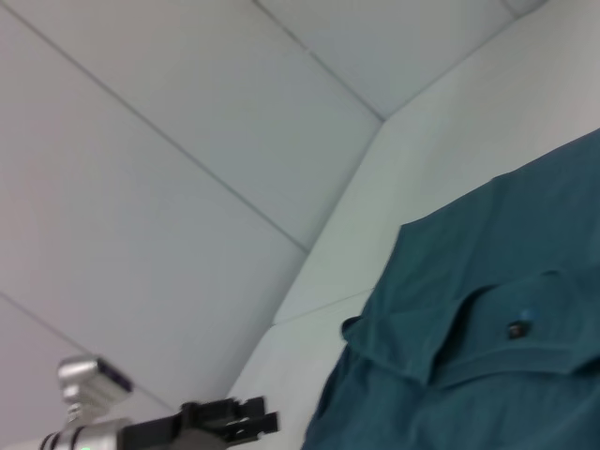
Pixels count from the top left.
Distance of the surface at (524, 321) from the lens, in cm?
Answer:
45.8cm
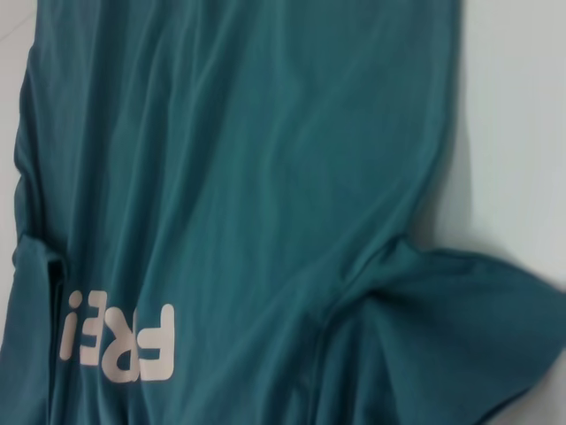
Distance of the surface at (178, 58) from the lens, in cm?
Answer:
37.7cm
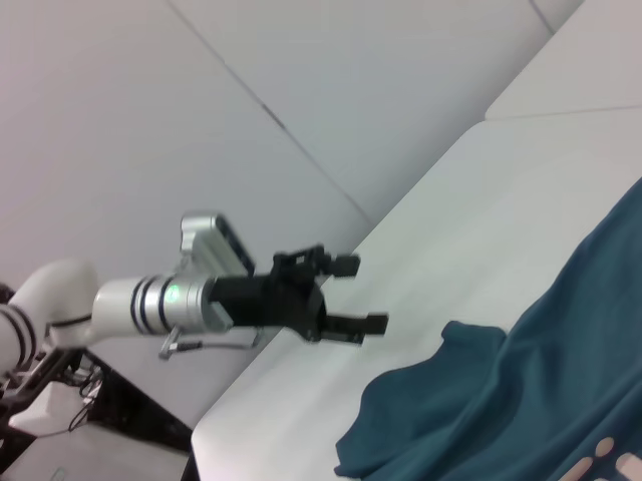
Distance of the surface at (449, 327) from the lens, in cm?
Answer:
54.5cm
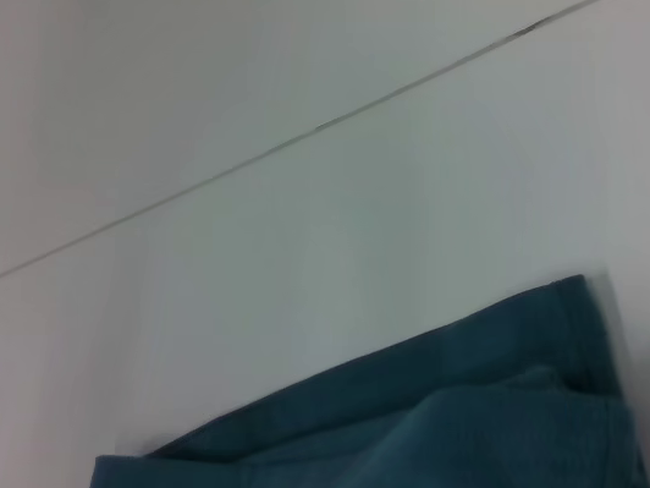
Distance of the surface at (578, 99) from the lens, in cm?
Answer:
28.2cm
